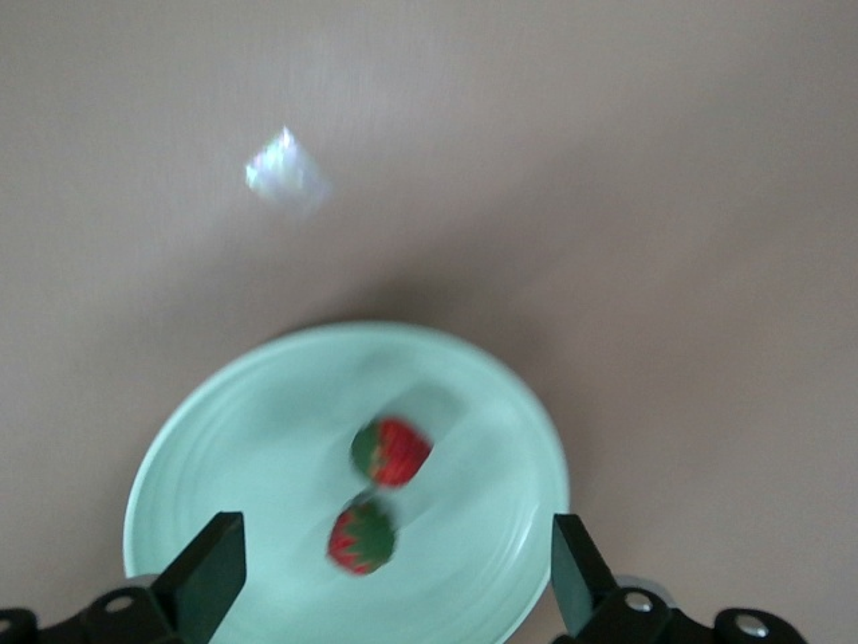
Q: in the tool frame, how should the end effector translate to align with the plate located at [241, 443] in centimetres?

Just 7.4 cm left and 0.5 cm up.

Tool tip moves 10 cm along its heading. Still short of the plate afterwards? Reply YES or NO.

NO

